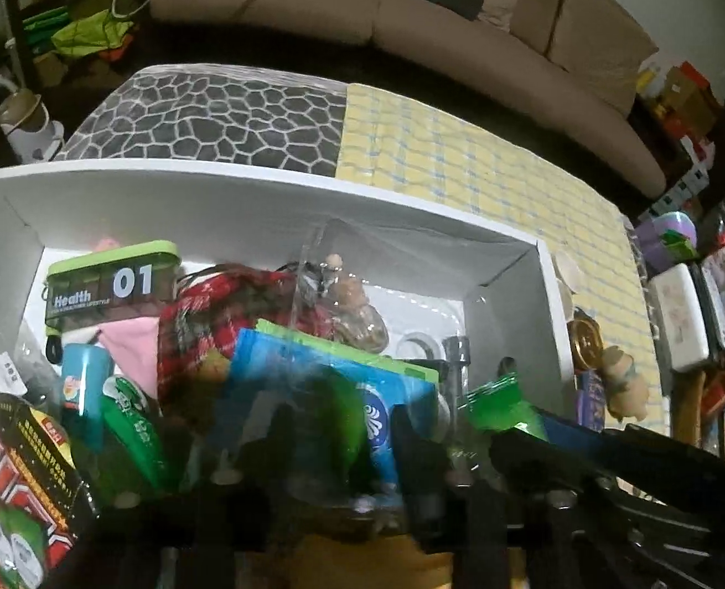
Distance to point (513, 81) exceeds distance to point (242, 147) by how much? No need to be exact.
44 cm

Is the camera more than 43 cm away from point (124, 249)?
no

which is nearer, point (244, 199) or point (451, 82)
point (244, 199)

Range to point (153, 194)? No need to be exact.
16 cm

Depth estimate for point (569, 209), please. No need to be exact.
44 cm

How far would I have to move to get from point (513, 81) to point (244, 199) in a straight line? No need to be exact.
92 cm

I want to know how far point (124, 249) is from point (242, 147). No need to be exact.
18 cm

